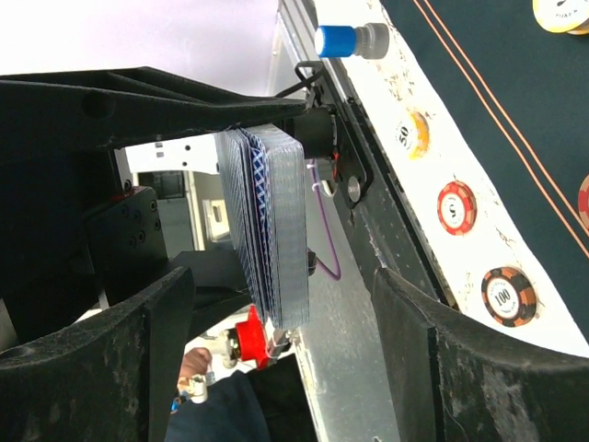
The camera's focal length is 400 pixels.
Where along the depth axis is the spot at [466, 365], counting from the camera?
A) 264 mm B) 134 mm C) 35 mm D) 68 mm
D
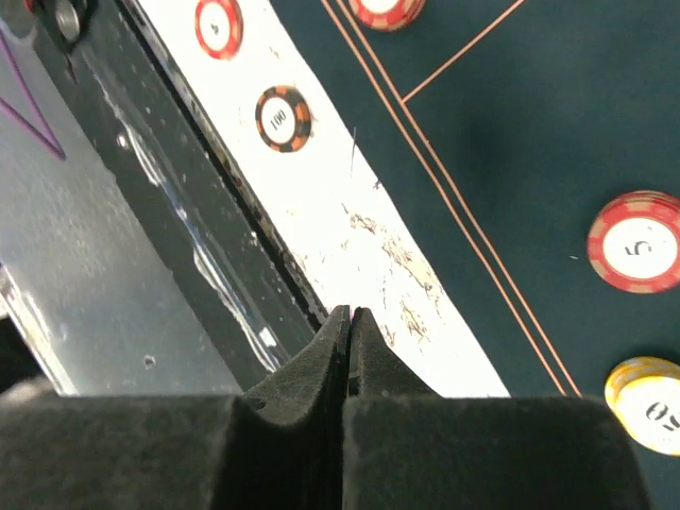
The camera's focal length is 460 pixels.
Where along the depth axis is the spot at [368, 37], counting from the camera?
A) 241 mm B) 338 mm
A
